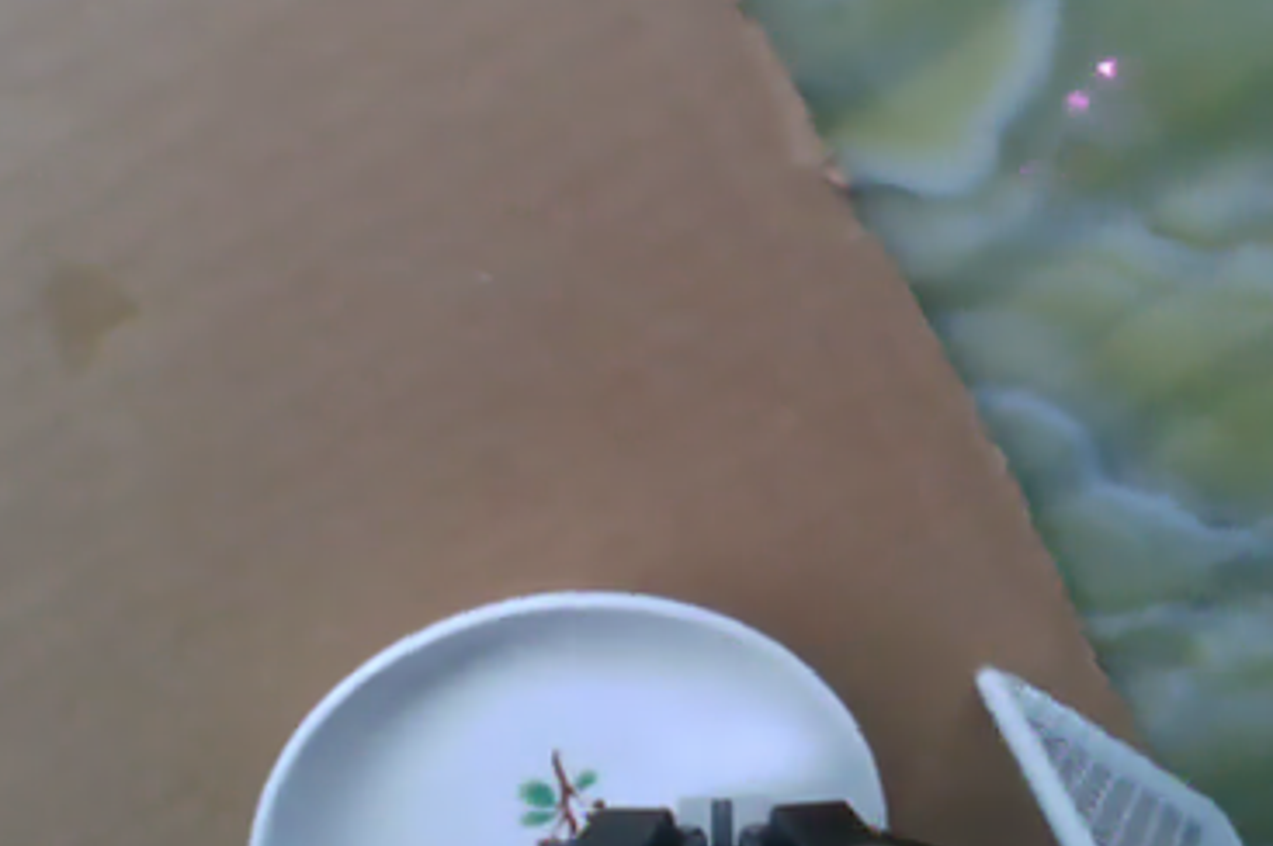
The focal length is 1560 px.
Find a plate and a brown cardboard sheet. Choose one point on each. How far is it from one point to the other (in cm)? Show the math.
Plate: pixel (577, 702), depth ≈ 25.5 cm
Brown cardboard sheet: pixel (268, 292), depth ≈ 22.9 cm
Offset in the image plane ≈ 7.7 cm
Depth offset = 25.5 − 22.9 = 2.6 cm
Distance = √(offset in the image plane² + depth offset²) = √(7.7² + 2.6²) = 8.1 cm
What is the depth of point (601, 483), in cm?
24.9
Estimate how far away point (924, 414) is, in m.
0.255
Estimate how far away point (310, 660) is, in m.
0.253
